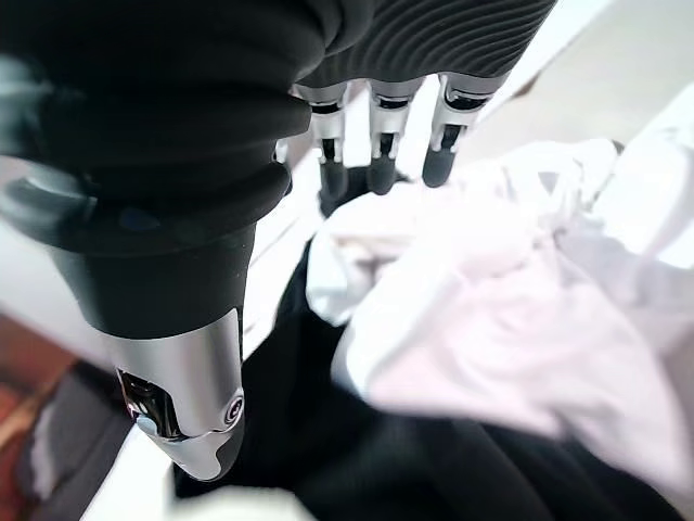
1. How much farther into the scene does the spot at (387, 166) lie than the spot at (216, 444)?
3.6 inches.
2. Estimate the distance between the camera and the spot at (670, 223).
7.3 inches.
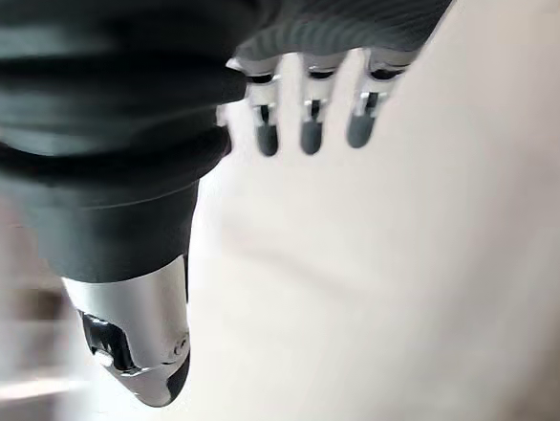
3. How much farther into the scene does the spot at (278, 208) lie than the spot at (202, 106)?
15.5 inches.
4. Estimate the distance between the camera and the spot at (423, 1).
3.2 inches.
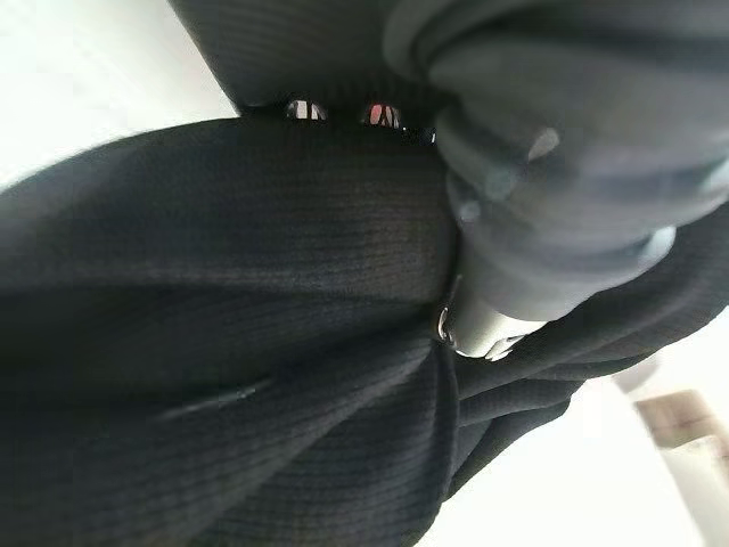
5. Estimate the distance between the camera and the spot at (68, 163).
2.7 inches.
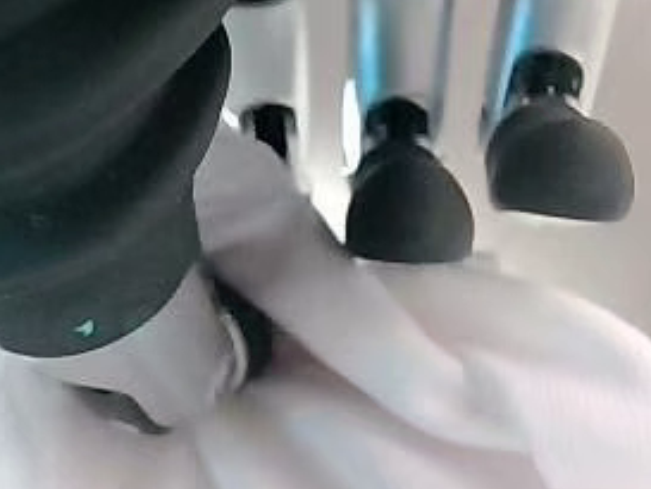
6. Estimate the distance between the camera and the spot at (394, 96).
5.9 inches.
